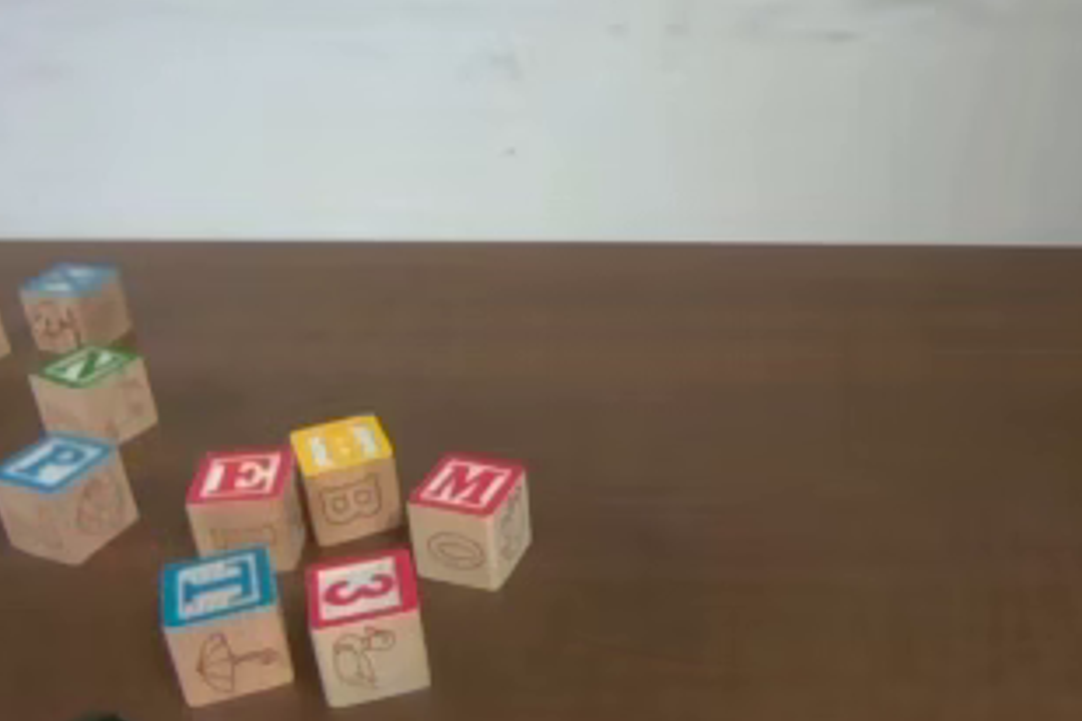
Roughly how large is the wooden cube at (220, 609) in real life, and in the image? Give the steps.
Actual size ≈ 4.0 cm
Opposite edges: (210, 559), (237, 693)
Apparent size = sqrt((237 - 210)^2 + (693 - 559)^2) = 137 px
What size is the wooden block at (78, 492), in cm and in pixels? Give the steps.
Actual size ≈ 4.1 cm
Opposite edges: (9, 527), (125, 469)
Apparent size = sqrt((125 - 9)^2 + (527 - 469)^2) = 130 px
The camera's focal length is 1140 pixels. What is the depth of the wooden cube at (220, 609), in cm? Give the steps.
Distance = focal length * actual size / apparent size = 1140 * 4.0 / 137 = 33.3 cm
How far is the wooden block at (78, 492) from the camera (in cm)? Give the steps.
Distance = focal length * actual size / apparent size = 1140 * 4.1 / 130 = 36.0 cm
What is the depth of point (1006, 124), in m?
0.598
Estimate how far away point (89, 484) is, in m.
0.381
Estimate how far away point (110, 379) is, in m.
0.443
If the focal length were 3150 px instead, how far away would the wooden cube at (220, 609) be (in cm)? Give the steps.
Distance = focal length * actual size / apparent size = 3150 * 4.0 / 137 = 92.0 cm
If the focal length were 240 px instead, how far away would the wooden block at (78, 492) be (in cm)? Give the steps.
Distance = focal length * actual size / apparent size = 240 * 4.1 / 130 = 7.6 cm
